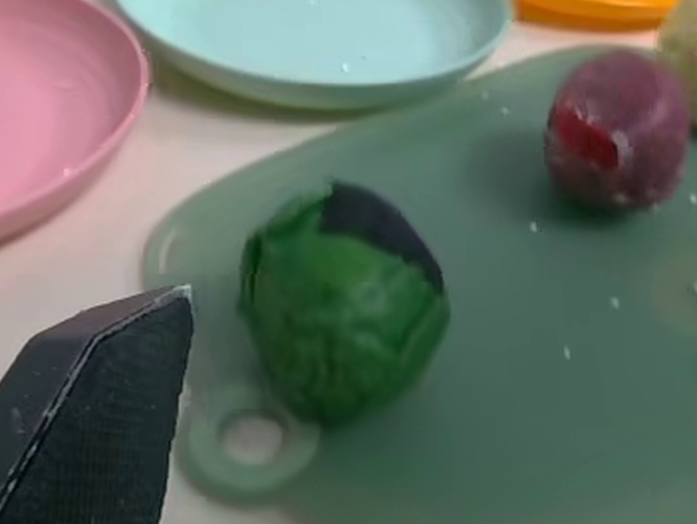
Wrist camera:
Work out how far the spot at pixel (477, 193) is from the camera's viewpoint. Answer in cm. Return JSON.
Answer: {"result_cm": 29.6}
Work out how far the spot at pixel (64, 328) is from the camera's viewpoint. Answer in cm. Return JSON.
Answer: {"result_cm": 8.2}
Work out how far the spot at pixel (350, 241) is from the camera's viewpoint. Answer in cm. Return JSON.
Answer: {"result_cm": 19.3}
Work out how far the spot at pixel (14, 378) is from the camera's viewpoint. Answer in cm. Return JSON.
Answer: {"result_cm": 7.3}
Work out how far the spot at pixel (84, 114) is from the camera's viewpoint. Answer in cm. Return JSON.
Answer: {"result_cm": 31.2}
Work out how far the spot at pixel (213, 143) is from the camera's viewpoint. Answer in cm. Return JSON.
Answer: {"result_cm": 31.2}
